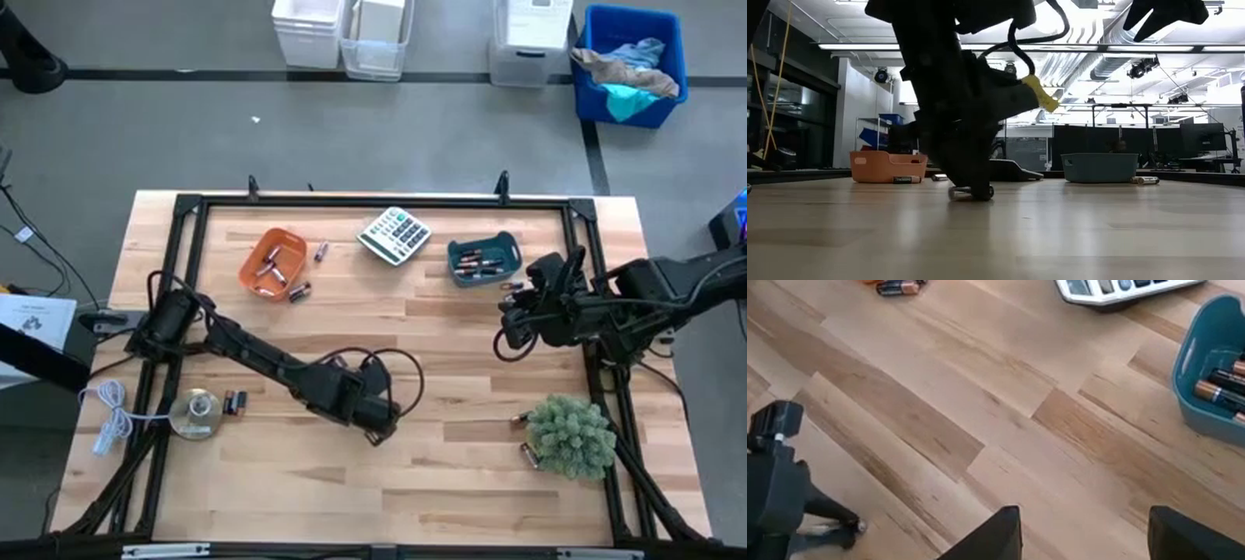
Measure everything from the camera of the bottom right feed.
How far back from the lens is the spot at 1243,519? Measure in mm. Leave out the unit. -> 307
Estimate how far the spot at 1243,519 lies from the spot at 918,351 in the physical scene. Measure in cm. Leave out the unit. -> 35.4
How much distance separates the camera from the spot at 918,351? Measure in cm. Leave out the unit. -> 48.2
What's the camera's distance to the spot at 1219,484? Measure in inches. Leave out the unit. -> 12.7
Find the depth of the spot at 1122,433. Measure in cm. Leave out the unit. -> 36.8
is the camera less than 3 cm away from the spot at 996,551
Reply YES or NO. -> NO.
